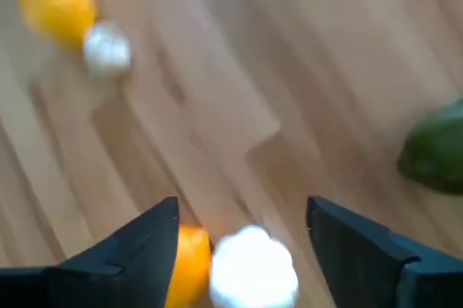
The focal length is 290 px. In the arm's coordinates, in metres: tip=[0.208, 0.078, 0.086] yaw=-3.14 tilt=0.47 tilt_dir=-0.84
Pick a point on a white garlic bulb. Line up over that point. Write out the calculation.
White garlic bulb: pixel (253, 270)
Going straight down, the gripper lands at: (280, 184)
Error right in the image ~ -0.008 m
Error up in the image ~ -0.044 m
Image right, in the arm's axes = (cos(yaw), sin(yaw)) = (cos(-3.14), sin(-3.14)) = (-1.000, -0.002)
Image up, in the arm's axes = (-sin(yaw), cos(yaw)) = (0.002, -1.000)
Move = error right * image right + error up * image up = -0.008 * (-1.000, -0.002) + (-0.044) * (0.002, -1.000) = (0.008, 0.044) m
New position = tip + move = (0.208, 0.078) + (0.008, 0.044) = (0.216, 0.122) m
Distance to move = sqrt(0.008**2 + 0.044**2) = 0.045 m
Lined up before moving (within 0.02 m)? 0.045 >= 0.02, so no
